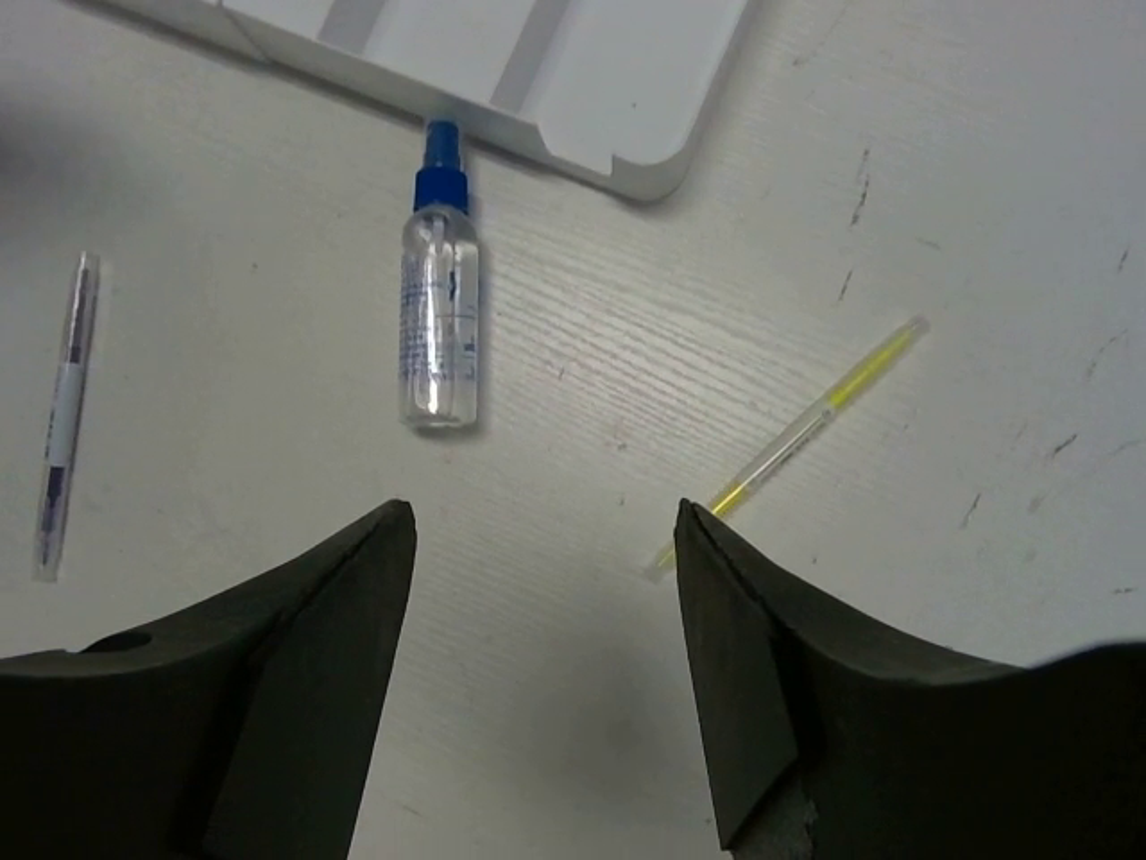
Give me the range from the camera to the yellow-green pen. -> 0.289m
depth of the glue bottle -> 0.281m
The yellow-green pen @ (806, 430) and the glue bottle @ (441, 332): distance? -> 0.154m
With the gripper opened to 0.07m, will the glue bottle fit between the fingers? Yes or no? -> Yes
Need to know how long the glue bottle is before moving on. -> 0.128m
